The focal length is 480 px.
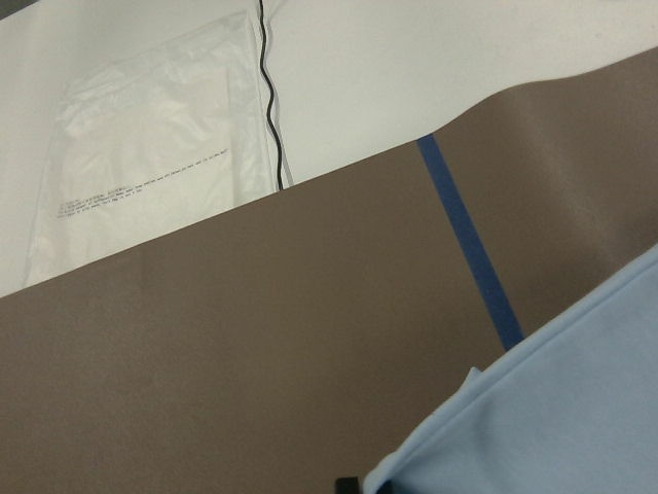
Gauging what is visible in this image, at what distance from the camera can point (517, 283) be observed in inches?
8.85

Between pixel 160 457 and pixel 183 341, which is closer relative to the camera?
pixel 160 457

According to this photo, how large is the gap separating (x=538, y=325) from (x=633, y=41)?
1.061 ft

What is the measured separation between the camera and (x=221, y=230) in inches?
11.79

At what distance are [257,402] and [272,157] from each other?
278 mm

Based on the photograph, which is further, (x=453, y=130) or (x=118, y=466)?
(x=453, y=130)

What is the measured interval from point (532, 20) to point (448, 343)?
36.7 centimetres

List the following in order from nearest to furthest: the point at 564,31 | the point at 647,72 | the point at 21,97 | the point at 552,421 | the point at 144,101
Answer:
the point at 552,421, the point at 647,72, the point at 564,31, the point at 144,101, the point at 21,97

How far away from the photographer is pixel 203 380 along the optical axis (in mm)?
254

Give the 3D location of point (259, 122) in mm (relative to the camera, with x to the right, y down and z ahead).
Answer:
(-72, -130, 492)

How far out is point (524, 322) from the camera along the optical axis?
0.22 meters

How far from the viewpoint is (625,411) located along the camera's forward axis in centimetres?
18.1

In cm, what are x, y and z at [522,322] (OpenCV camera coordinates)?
(8.7, 3.3, 21.6)

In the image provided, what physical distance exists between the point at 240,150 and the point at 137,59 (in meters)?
0.27

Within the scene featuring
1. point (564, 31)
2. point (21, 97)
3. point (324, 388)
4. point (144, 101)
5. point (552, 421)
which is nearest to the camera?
point (552, 421)

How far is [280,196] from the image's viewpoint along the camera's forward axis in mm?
297

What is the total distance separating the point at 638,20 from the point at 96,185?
0.55 metres

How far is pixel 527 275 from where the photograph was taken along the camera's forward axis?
0.738 feet

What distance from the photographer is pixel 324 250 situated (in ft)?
0.88

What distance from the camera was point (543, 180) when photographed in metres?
0.24

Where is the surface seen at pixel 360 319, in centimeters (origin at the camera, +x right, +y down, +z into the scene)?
(1.6, 3.5, 24.2)

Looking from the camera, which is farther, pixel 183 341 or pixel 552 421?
pixel 183 341

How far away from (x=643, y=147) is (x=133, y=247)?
0.30 metres
